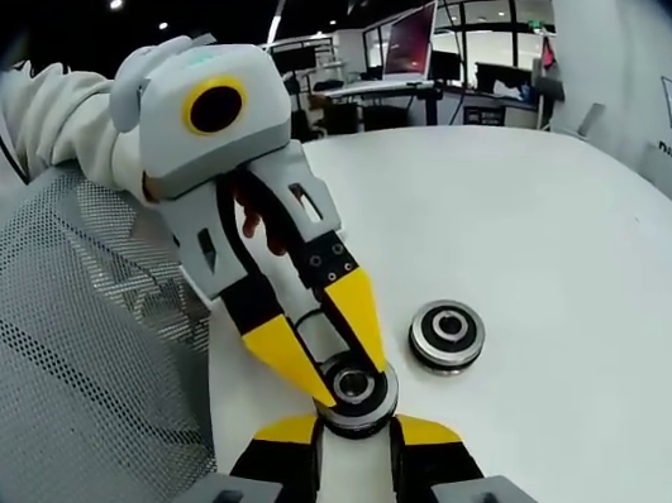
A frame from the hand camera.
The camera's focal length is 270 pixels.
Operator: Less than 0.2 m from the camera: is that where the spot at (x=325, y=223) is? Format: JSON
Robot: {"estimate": true}
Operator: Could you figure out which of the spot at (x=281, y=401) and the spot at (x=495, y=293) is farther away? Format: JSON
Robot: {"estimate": "spot at (x=495, y=293)"}
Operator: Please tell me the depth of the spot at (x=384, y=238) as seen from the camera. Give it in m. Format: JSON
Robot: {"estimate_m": 0.232}
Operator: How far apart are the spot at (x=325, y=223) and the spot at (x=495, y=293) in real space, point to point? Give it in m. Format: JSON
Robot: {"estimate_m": 0.130}
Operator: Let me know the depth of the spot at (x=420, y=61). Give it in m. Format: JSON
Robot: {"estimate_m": 0.504}
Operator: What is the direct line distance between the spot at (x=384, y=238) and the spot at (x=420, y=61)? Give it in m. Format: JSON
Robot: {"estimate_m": 0.553}
